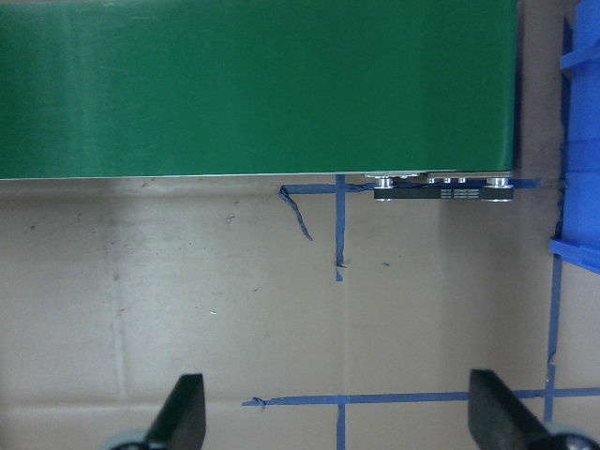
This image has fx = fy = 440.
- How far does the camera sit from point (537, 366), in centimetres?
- 49.2 centimetres.
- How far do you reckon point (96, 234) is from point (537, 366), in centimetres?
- roughly 51.0 centimetres
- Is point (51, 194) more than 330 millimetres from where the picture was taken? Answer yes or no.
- Yes.
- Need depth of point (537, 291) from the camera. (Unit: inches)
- Approximately 18.9 inches.
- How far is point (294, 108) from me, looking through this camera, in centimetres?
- Around 38.3 centimetres.
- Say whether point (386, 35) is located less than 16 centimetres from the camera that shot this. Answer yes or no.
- No.
